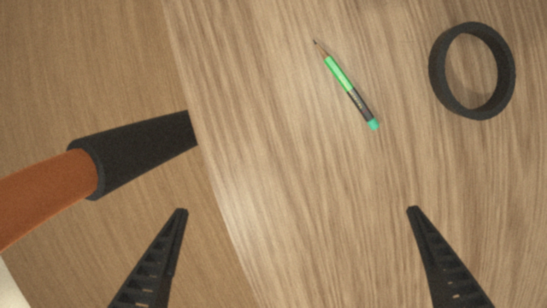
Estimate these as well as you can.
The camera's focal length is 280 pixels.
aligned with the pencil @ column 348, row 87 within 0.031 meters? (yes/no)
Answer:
no
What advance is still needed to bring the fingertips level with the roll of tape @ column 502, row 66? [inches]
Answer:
Still 5.2 inches.
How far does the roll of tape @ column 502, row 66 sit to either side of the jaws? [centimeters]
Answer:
About 21.2 centimeters right, I think.
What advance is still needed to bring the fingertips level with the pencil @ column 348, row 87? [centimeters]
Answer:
14.5 centimeters.
